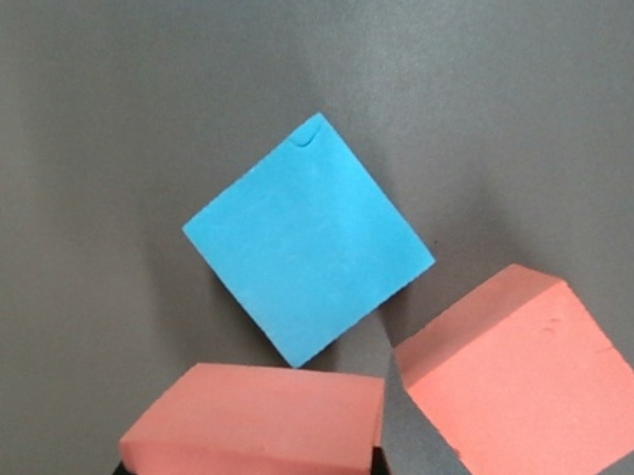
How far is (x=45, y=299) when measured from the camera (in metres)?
0.248

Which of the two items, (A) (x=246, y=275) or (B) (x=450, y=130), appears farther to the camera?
(B) (x=450, y=130)

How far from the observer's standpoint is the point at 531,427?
0.177 m

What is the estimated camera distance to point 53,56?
245 mm

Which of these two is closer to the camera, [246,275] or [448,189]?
[246,275]

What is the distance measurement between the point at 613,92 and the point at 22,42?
0.252m

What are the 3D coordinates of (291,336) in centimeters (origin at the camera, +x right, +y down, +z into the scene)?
(-0.9, 3.3, 18.1)

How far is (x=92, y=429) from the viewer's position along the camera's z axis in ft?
0.812

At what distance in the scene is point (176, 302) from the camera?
0.244m

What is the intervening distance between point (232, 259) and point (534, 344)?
101 millimetres

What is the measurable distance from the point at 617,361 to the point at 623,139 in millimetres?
101

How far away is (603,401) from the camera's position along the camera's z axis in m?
0.176

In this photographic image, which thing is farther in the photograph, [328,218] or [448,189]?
[448,189]

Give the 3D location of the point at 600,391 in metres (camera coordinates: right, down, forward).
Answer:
(0.090, 0.049, 0.176)

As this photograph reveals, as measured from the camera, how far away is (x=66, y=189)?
24.6cm

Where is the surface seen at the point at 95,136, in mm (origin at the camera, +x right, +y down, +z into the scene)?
(-98, -45, 245)

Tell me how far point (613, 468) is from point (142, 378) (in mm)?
210

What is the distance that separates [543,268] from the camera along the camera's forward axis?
235mm

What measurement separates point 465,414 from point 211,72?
17.1 cm

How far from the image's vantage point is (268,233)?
0.181 m

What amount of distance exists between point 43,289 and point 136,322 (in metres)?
0.046
